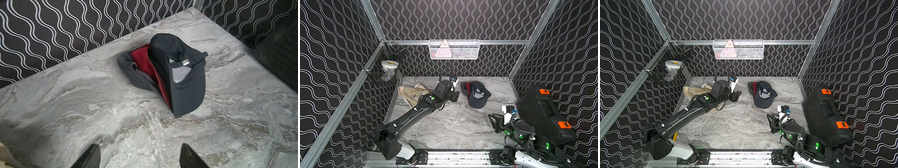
The arm's lateral step to align the jaws with the small metal buckle at x=185, y=63 is 14.7 cm to the right.
